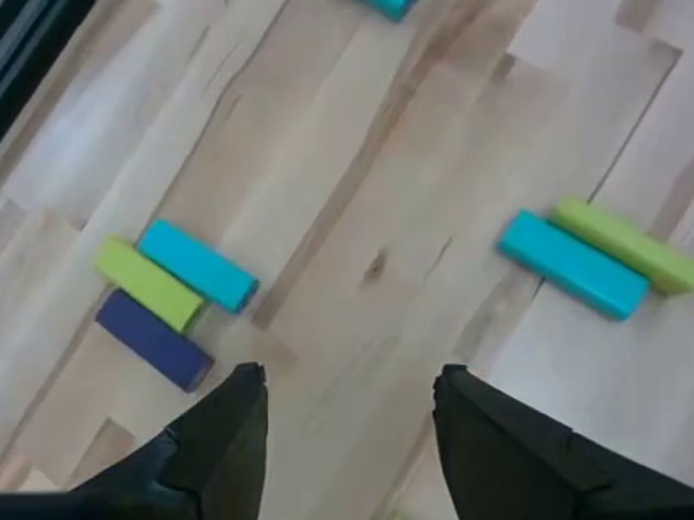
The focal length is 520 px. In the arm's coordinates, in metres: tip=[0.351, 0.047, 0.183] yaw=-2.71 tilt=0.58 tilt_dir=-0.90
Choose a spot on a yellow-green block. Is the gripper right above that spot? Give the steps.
Yellow-green block: at (675, 273)
Spot straight below the gripper: (376, 400)
Error right in the image ≈ 0.150 m
Error up in the image ≈ 0.060 m
Image right, in the arm's axes = (cos(yaw), sin(yaw)) = (cos(-2.71), sin(-2.71)) = (-0.908, -0.418)
Image up, in the arm's axes = (-sin(yaw), cos(yaw)) = (0.418, -0.908)
Move = error right * image right + error up * image up = 0.150 * (-0.908, -0.418) + 0.060 * (0.418, -0.908) = (-0.111, -0.117) m
Target = tip + move = (0.351, 0.047) + (-0.111, -0.117) = (0.240, -0.070) m
Length of the move = sqrt((-0.111)^2 + (-0.117)^2) = 0.161 m
Lined up (within 0.02 m)? 0.161 >= 0.02, so no
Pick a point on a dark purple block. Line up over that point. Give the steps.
Dark purple block: at (173, 354)
Spot straight below the gripper: (376, 400)
Error right in the image ≈ -0.117 m
Error up in the image ≈ 0.028 m
Image right, in the arm's axes = (cos(yaw), sin(yaw)) = (cos(-2.71), sin(-2.71)) = (-0.908, -0.418)
Image up, in the arm's axes = (-sin(yaw), cos(yaw)) = (0.418, -0.908)
Move = error right * image right + error up * image up = -0.117 * (-0.908, -0.418) + 0.028 * (0.418, -0.908) = (0.118, 0.023) m
Target = tip + move = (0.351, 0.047) + (0.118, 0.023) = (0.469, 0.070) m
Length of the move = sqrt(0.118^2 + 0.023^2) = 0.120 m
Lined up to begin with (within 0.02 m)? 0.120 >= 0.02, so no
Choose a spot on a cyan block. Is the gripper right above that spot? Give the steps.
Cyan block: at (578, 267)
Spot straight below the gripper: (376, 400)
Error right in the image ≈ 0.108 m
Error up in the image ≈ 0.068 m
Image right, in the arm's axes = (cos(yaw), sin(yaw)) = (cos(-2.71), sin(-2.71)) = (-0.908, -0.418)
Image up, in the arm's axes = (-sin(yaw), cos(yaw)) = (0.418, -0.908)
Move = error right * image right + error up * image up = 0.108 * (-0.908, -0.418) + 0.068 * (0.418, -0.908) = (-0.070, -0.107) m
Target = tip + move = (0.351, 0.047) + (-0.070, -0.107) = (0.281, -0.060) m
Length of the move = sqrt((-0.070)^2 + (-0.107)^2) = 0.128 m
Lined up (within 0.02 m)? 0.128 >= 0.02, so no
